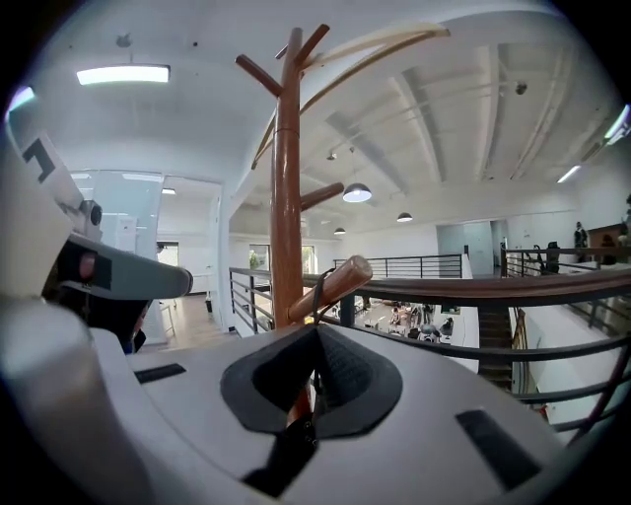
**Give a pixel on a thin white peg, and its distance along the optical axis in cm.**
I can't spot any thin white peg.

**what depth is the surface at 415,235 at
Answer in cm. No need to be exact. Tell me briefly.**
The surface at 415,235 is at a depth of 457 cm.

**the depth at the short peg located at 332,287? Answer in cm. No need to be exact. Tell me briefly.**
Along the camera's viewing axis, the short peg located at 332,287 is 10 cm out.

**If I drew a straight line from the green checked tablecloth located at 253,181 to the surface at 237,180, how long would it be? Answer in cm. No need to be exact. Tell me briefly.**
No green checked tablecloth in view, so I can't say.

